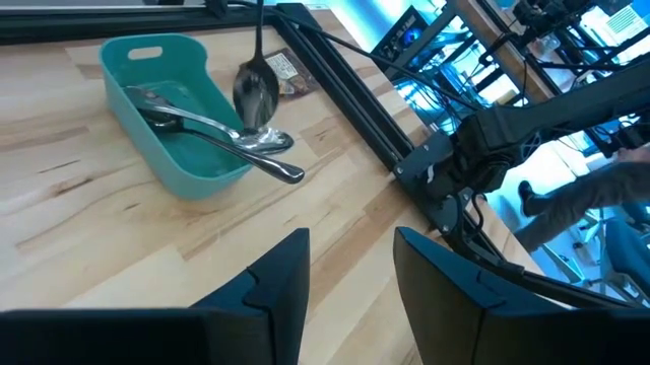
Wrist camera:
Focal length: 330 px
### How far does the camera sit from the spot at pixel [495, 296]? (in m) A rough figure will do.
Depth: 0.06 m.

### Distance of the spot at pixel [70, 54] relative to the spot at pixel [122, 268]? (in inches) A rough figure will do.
Around 9 in.

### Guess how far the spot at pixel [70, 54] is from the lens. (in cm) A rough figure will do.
About 32 cm.

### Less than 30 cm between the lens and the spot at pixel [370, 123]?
no

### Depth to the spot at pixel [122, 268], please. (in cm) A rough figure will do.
The depth is 26 cm.

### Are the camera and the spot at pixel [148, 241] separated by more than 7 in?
yes

